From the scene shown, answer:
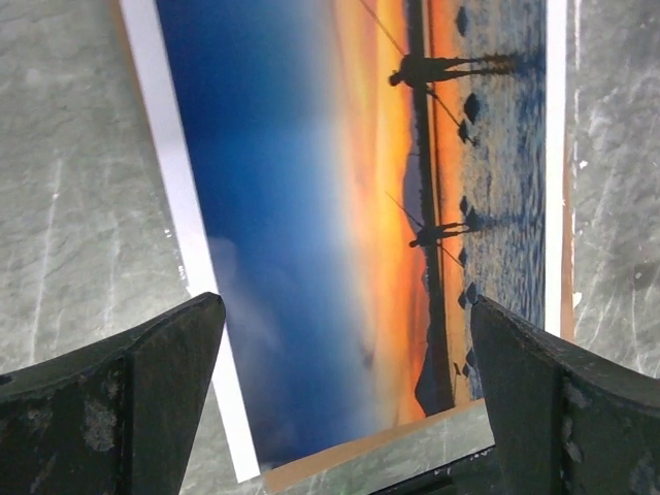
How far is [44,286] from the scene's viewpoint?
276mm

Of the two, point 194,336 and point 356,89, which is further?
point 356,89

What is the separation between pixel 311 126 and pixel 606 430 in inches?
10.15

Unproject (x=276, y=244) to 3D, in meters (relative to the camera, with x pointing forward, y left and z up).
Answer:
(0.305, 0.035, 0.002)

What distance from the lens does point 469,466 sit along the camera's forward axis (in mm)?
410

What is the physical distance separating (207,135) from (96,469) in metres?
0.23

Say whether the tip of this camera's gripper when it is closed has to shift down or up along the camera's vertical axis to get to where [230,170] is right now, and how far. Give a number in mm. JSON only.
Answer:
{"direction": "up", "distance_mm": 67}

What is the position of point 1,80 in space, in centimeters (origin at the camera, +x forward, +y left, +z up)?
(24.7, 17.3, 8.8)

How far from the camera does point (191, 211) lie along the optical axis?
285mm

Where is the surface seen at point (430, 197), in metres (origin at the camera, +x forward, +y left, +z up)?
(0.329, -0.076, 0.037)

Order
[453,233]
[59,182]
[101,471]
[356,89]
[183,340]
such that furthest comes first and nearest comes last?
1. [453,233]
2. [356,89]
3. [59,182]
4. [183,340]
5. [101,471]

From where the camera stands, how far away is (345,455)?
0.37 meters

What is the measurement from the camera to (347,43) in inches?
11.23

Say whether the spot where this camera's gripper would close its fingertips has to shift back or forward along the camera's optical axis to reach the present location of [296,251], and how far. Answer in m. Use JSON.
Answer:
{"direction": "forward", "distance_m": 0.161}

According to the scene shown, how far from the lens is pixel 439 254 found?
0.34 m

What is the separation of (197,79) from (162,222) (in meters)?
0.09

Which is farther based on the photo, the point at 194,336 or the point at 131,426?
the point at 194,336

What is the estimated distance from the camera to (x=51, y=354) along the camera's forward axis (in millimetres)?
286

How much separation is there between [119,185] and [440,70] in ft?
0.73

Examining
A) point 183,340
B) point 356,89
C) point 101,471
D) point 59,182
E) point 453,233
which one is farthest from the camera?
point 453,233

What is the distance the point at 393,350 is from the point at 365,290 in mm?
60

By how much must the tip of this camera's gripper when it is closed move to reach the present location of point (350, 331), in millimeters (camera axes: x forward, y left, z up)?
(188, -11, -45)

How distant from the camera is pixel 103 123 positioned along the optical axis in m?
0.26

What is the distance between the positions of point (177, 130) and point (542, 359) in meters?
0.25

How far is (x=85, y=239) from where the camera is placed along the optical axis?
0.28m

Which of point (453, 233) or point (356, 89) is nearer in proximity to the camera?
point (356, 89)

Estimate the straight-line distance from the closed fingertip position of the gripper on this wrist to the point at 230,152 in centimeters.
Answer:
16.8
